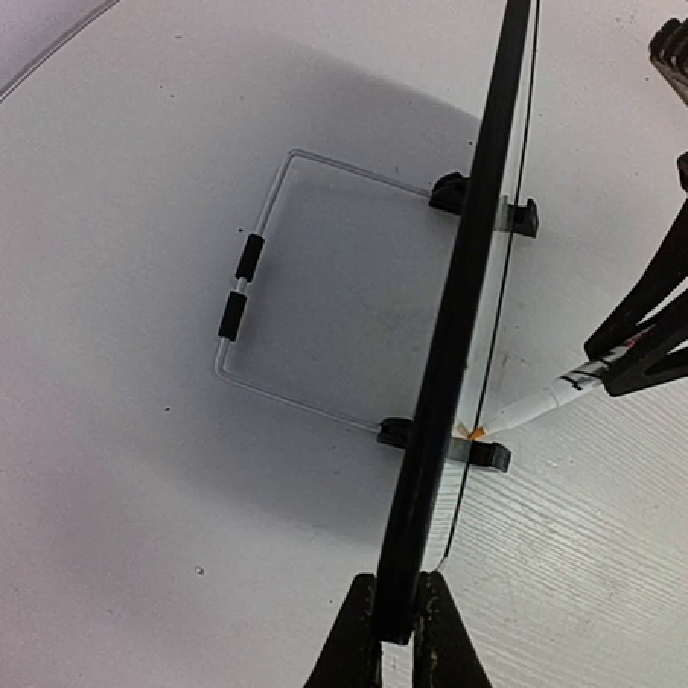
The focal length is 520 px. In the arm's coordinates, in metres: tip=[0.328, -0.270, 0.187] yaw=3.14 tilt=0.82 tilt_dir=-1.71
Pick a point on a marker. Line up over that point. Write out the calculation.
Marker: pixel (583, 381)
Where the gripper would land: (404, 589)
Offset right in the picture ≈ 0.076 m
Offset up in the picture ≈ 0.061 m
Picture right, in the arm's axes = (cos(yaw), sin(yaw)) = (cos(3.14), sin(3.14)) = (-1.000, 0.002)
Picture up, in the arm's axes = (-sin(yaw), cos(yaw)) = (-0.002, -1.000)
Move = offset right × picture right + offset up × picture up = 0.076 × (-1.000, 0.002) + 0.061 × (-0.002, -1.000) = (-0.076, -0.061) m
New position = tip + move = (0.328, -0.270) + (-0.076, -0.061) = (0.252, -0.331) m
Distance to move = √((-0.076)² + (-0.061)²) = 0.097 m
Lined up already (within 0.02 m)? 0.097 ≥ 0.02, so no
